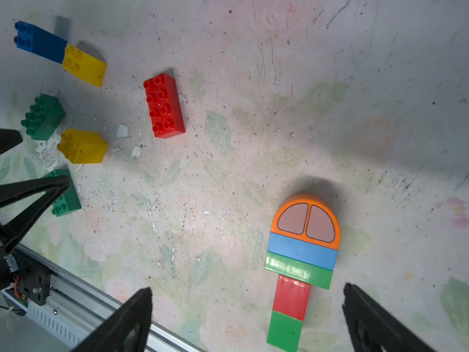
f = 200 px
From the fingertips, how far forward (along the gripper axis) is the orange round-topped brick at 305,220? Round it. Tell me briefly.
9 cm more.
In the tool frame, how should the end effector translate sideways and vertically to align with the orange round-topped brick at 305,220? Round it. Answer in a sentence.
The gripper should go 6 cm to the right and 3 cm down.
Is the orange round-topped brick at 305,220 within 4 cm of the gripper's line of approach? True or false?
False.
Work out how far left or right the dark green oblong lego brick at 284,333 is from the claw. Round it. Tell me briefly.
Around 4 cm to the right.
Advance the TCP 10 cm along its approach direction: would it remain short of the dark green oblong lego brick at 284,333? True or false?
False.
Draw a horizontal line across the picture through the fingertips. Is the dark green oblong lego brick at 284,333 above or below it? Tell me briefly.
In the picture, the dark green oblong lego brick at 284,333 is below the fingertips.
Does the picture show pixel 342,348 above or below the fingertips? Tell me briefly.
Pixel 342,348 appears below the fingertips in the picture.
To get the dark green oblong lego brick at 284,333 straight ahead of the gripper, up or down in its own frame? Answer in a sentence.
Move down.
